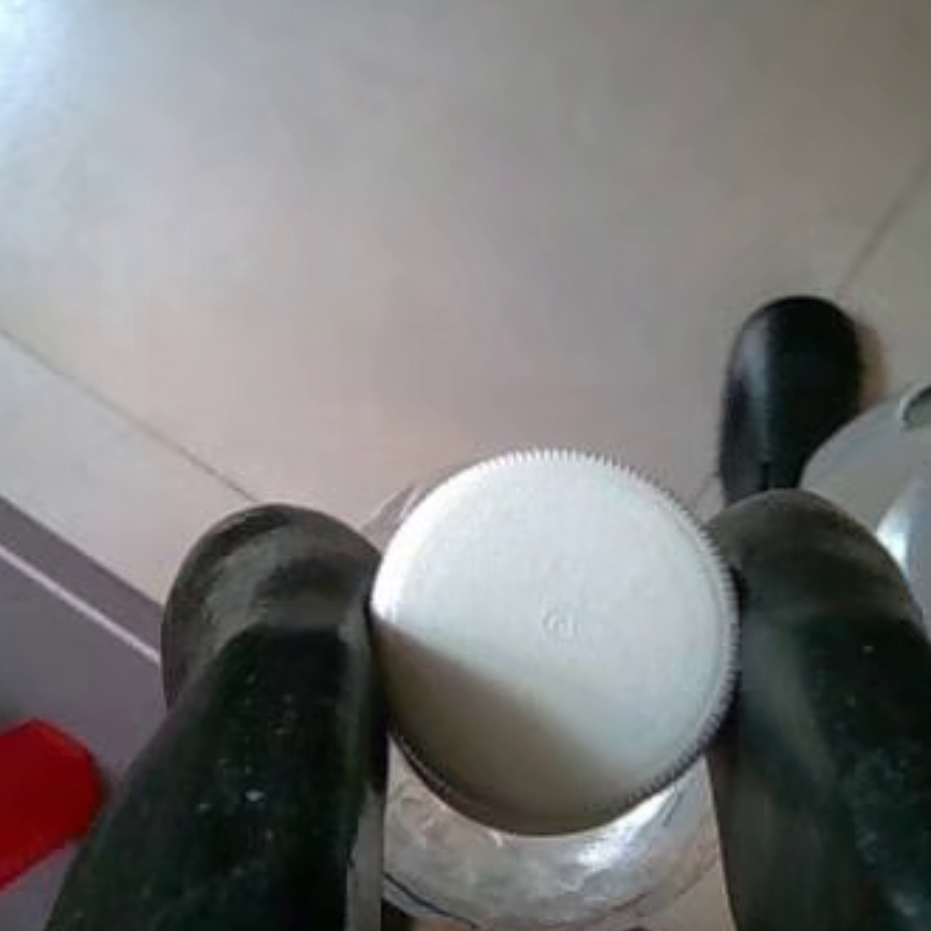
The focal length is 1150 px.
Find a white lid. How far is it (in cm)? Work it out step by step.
Pixel: (551, 596)
Edges: (512, 454), (603, 818)
Apparent span = √((603 − 512)² + (818 − 454)²) = 375 px
True span ≈ 2.7 cm
Depth = focal length × true span ÷ apparent span = 1150 × 2.7 ÷ 375 = 8.3 cm
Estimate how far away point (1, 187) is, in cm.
68.8
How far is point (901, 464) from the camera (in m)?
0.301
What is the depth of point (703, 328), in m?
0.623
